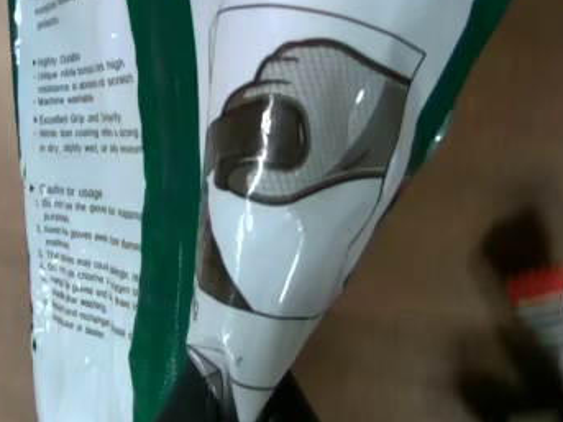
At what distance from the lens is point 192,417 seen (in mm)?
69

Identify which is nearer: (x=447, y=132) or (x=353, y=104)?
(x=353, y=104)

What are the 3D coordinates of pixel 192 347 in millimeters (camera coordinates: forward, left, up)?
(75, 13, -19)

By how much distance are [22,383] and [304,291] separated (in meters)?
0.182

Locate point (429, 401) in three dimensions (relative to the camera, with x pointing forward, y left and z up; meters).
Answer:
(0.190, -0.050, -0.065)

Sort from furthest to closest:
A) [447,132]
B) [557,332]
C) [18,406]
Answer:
[18,406] → [447,132] → [557,332]

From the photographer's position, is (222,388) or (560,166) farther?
(560,166)

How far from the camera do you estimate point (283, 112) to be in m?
0.066

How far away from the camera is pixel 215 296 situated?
0.235ft

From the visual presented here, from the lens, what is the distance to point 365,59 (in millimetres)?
66

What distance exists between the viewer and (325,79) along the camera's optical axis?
0.066 m

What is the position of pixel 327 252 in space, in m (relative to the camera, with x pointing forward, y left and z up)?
(0.070, -0.006, -0.005)

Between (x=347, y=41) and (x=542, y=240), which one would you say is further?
(x=542, y=240)

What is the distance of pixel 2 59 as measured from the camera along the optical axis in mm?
186

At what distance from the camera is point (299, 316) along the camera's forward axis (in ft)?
0.232

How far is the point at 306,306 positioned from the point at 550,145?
13.4 cm

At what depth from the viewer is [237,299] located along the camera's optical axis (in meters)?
0.070

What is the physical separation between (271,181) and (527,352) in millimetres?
150

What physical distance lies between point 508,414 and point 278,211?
0.510 ft

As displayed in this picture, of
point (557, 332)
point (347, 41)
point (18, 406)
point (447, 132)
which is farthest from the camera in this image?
point (18, 406)

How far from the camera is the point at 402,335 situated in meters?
0.187
